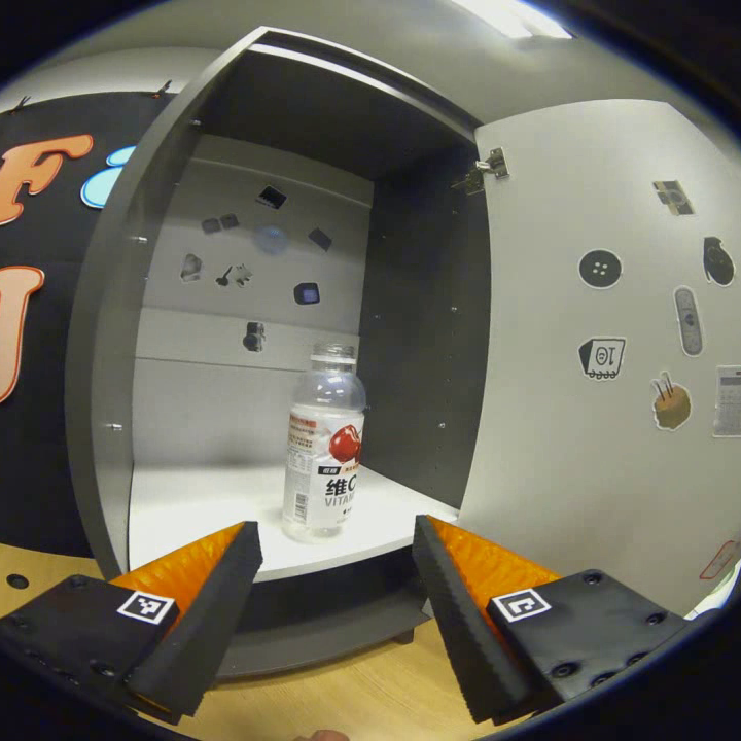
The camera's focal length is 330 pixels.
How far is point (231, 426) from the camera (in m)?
0.45
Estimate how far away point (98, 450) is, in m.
0.14
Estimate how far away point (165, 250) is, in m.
0.38
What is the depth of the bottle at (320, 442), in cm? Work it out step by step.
Physical span: about 5.6 cm
Edge pixels: (288, 440), (361, 446)
Span in the image = sqrt((361 - 288)^2 + (446 - 440)^2) = 73 px
Depth = focal length * physical span / span in the image = 330 * 5.6 / 73 = 25.3 cm
